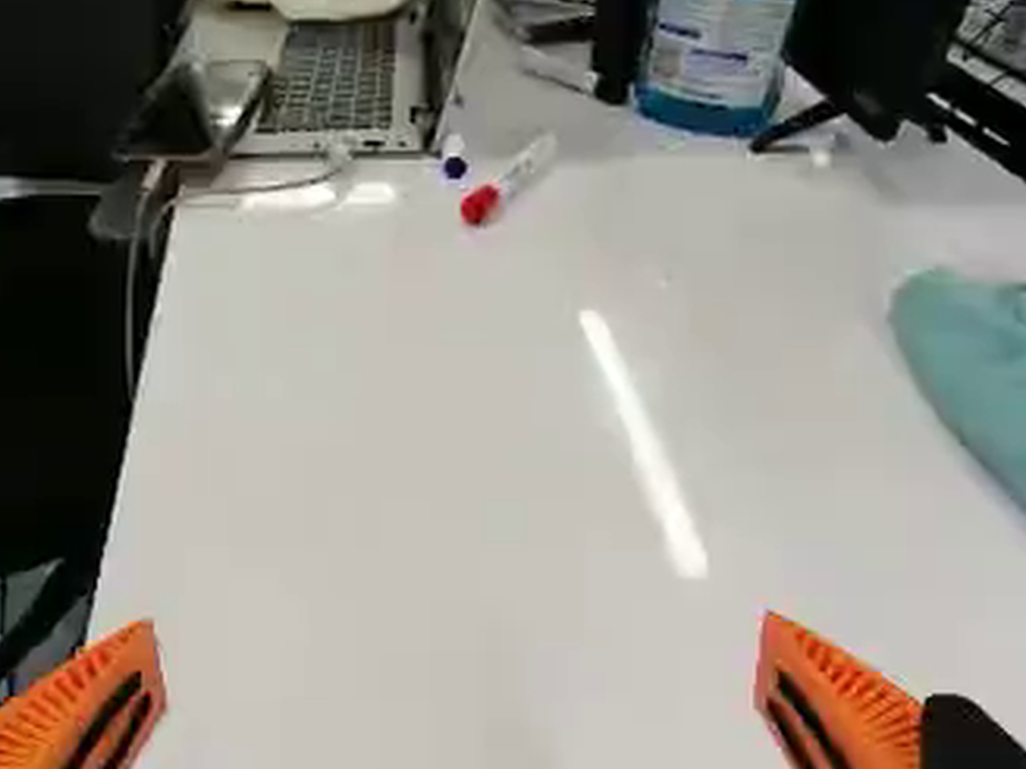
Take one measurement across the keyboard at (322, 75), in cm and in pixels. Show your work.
Actual size ≈ 10.2 cm
Endpoints: (274, 75), (393, 75)
Size in pixels = 393 - 274 = 119 px
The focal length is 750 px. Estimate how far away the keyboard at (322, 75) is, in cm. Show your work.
Depth = focal length · actual size / size in pixels = 750 · 10.2 / 119 = 64.3 cm
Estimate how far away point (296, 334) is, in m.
0.414
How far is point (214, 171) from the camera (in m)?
0.541
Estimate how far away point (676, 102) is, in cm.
58.7
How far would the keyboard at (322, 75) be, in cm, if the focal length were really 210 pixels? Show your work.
Depth = focal length · actual size / size in pixels = 210 · 10.2 / 119 = 18.0 cm
